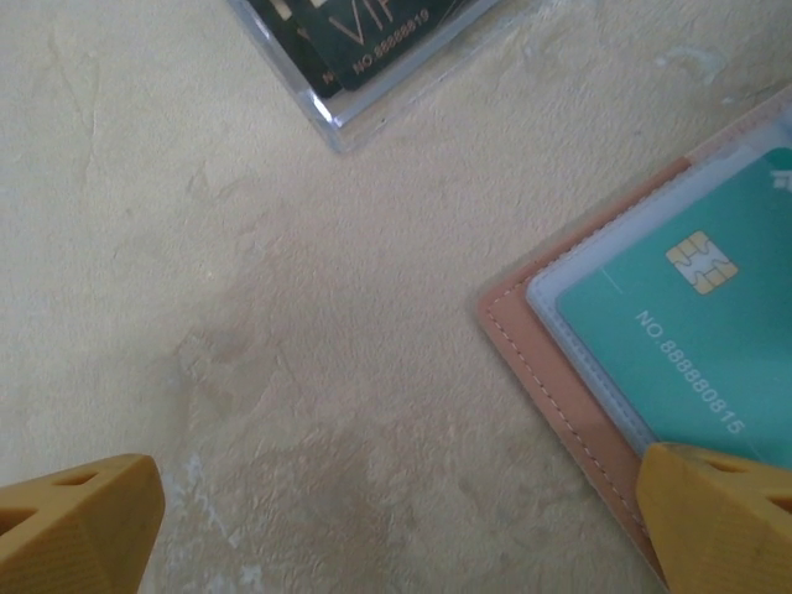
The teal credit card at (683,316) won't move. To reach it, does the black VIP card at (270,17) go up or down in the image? down
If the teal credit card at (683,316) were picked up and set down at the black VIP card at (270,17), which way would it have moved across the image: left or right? left
